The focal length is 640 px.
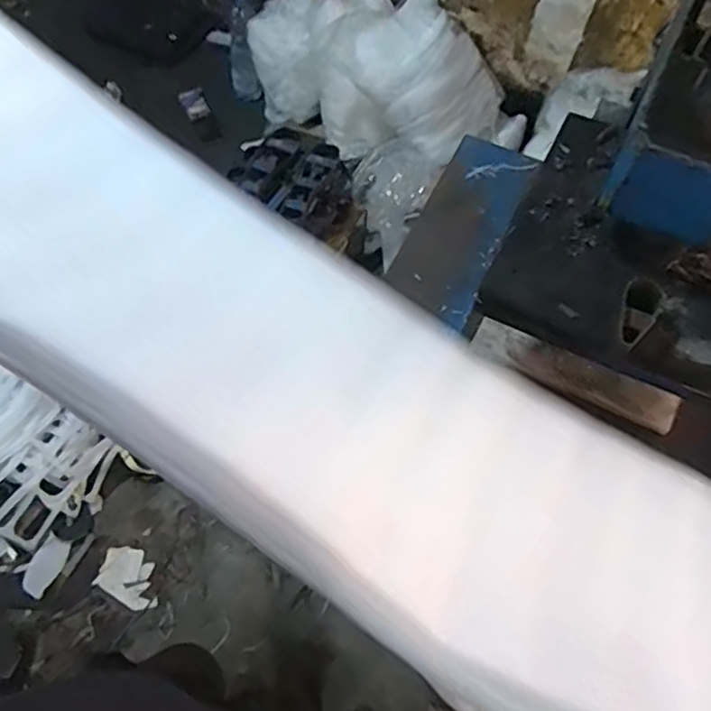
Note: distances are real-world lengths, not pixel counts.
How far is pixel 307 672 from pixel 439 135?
122.2 centimetres

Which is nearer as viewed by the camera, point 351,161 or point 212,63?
point 351,161

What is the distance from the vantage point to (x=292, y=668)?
50.01 inches

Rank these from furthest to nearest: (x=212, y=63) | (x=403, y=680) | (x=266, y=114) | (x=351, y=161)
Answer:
(x=212, y=63) > (x=266, y=114) > (x=351, y=161) > (x=403, y=680)

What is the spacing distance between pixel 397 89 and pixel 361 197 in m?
0.264

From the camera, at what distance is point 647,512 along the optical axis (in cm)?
48.2

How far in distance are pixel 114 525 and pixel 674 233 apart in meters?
1.186

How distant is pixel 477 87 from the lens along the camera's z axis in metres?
1.493

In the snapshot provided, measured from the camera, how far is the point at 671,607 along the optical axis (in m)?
0.431

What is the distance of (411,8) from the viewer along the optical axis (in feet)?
4.787

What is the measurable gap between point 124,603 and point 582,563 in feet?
3.669

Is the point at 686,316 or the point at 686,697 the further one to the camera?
the point at 686,316

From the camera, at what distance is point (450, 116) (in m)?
1.502

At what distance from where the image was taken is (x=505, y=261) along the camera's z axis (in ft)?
2.133

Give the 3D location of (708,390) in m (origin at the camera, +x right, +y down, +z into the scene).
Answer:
(0.324, 0.032, 0.585)

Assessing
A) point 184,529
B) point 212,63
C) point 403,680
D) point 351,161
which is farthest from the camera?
point 212,63

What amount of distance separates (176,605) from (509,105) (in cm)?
146.5

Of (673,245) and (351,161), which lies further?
(351,161)

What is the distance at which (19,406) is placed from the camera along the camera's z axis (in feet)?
4.337

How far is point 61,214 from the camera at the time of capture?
0.478 metres

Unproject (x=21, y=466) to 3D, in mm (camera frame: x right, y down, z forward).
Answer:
(-686, 227, 1309)

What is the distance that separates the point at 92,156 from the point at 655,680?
1.775ft

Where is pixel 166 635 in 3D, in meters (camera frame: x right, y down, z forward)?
(-0.377, 0.559, 1.272)
